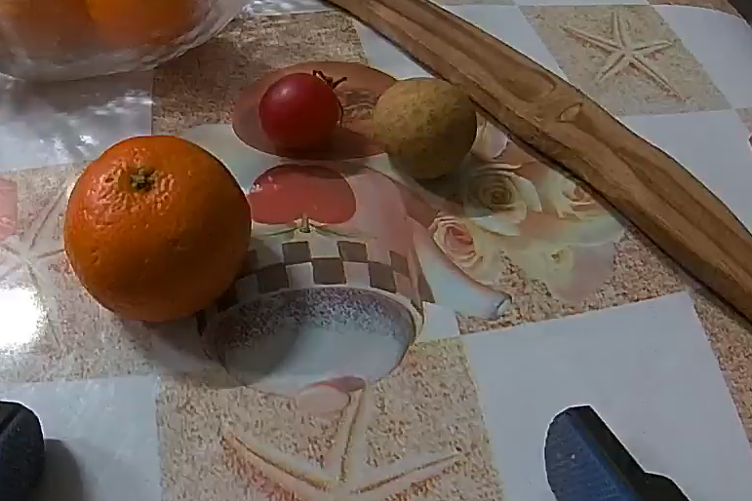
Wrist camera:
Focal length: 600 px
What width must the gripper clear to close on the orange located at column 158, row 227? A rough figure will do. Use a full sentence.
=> The real-world width of the orange located at column 158, row 227 is close to 4 cm.
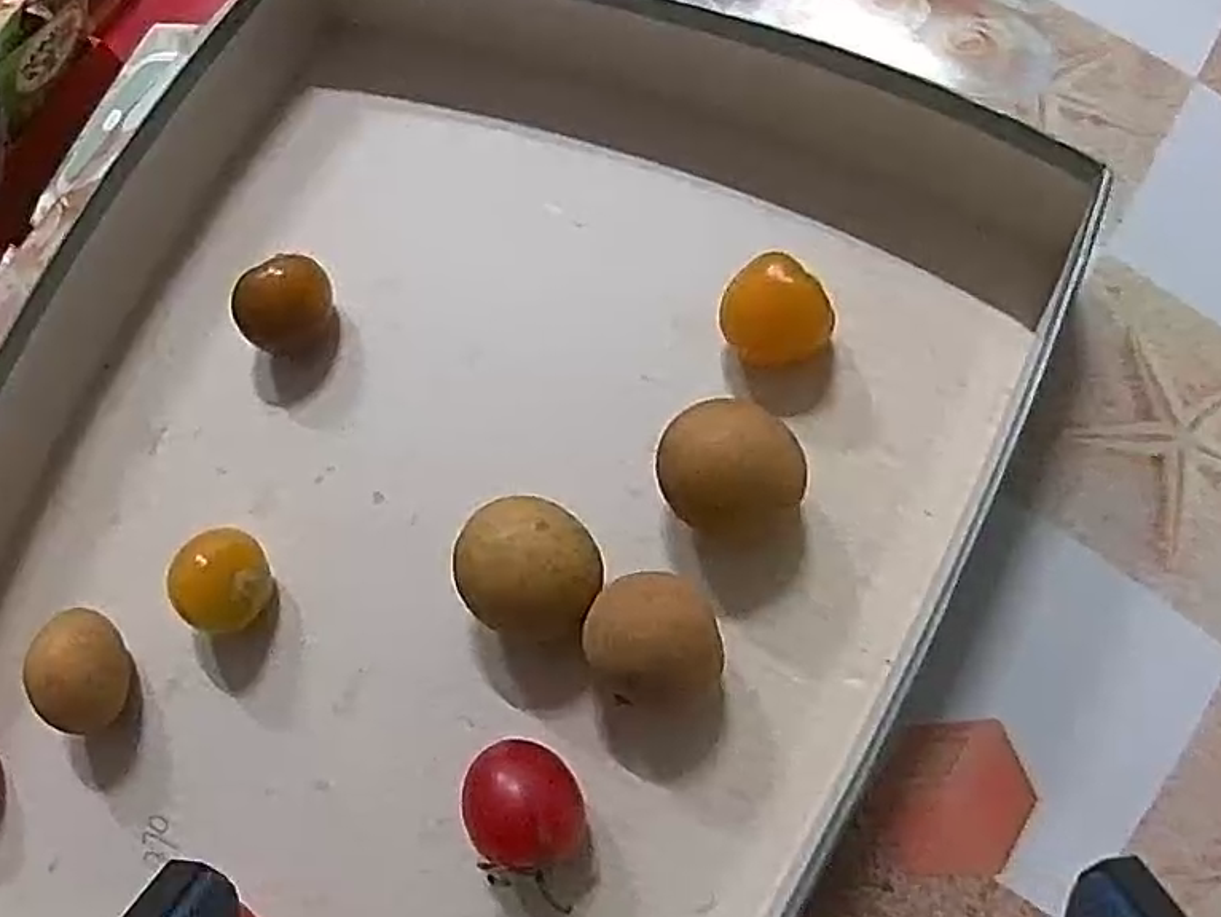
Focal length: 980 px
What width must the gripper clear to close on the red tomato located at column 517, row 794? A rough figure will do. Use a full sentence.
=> The real-world width of the red tomato located at column 517, row 794 is close to 2 cm.
